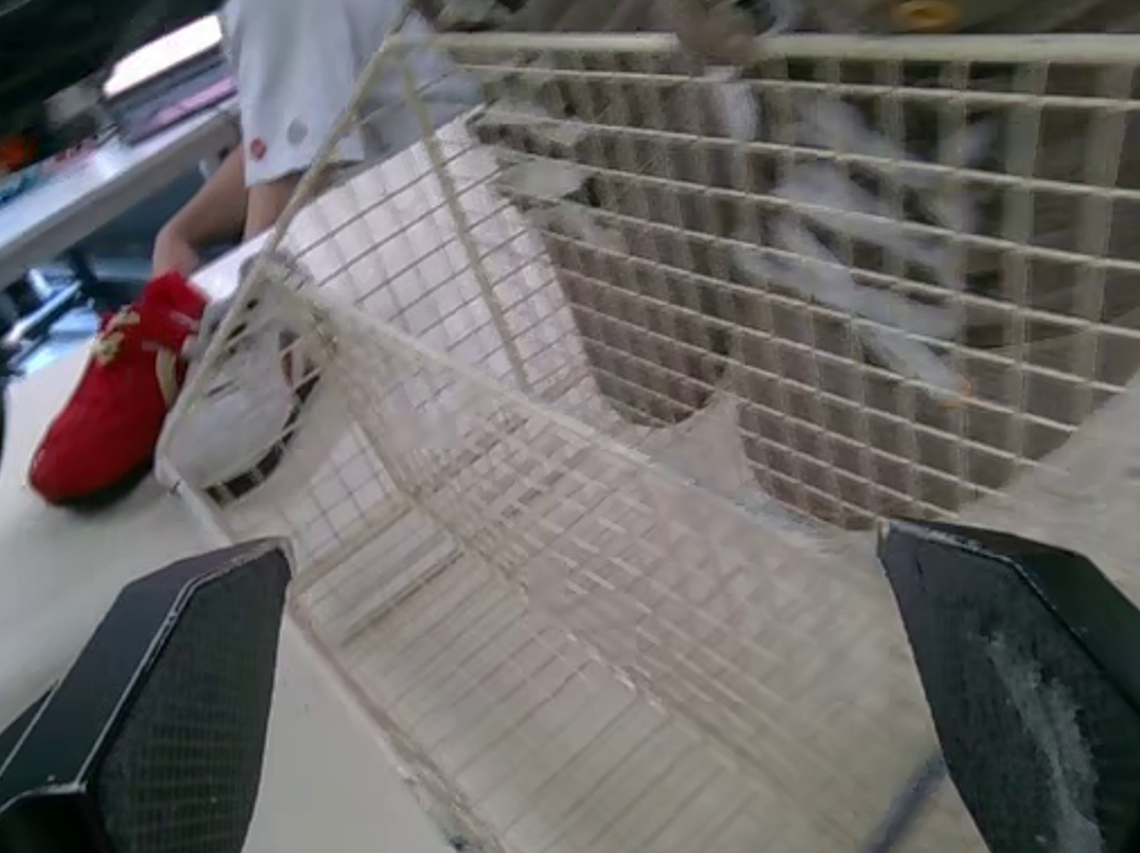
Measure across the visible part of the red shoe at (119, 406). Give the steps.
Actual size ≈ 15.4 cm
Edge pixels: (69, 505), (185, 280)
Size in pixels = √((185 - 69)² + (505 - 280)²) = 253 px
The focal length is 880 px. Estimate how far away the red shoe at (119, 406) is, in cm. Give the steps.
Distance = focal length × actual size / size in pixels = 880 × 15.4 / 253 = 53.6 cm
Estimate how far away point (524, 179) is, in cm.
27.8
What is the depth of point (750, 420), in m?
0.283
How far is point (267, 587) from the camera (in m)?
0.095
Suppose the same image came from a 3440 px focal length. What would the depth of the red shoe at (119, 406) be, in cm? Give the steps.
Distance = focal length × actual size / size in pixels = 3440 × 15.4 / 253 = 209.4 cm
